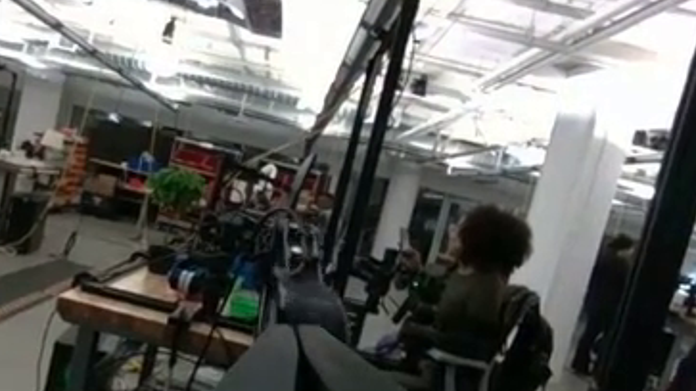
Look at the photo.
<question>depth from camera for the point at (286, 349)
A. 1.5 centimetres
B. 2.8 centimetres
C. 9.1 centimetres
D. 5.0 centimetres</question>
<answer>C. 9.1 centimetres</answer>
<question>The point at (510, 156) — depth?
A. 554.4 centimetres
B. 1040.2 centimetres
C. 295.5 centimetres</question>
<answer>A. 554.4 centimetres</answer>
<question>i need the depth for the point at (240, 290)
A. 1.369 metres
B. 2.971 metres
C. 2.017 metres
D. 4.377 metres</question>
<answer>C. 2.017 metres</answer>
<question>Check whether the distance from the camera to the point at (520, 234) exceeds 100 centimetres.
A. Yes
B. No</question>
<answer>A. Yes</answer>
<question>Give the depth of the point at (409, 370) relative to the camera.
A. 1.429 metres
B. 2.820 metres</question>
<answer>B. 2.820 metres</answer>
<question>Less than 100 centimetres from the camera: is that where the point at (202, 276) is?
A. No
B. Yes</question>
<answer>A. No</answer>
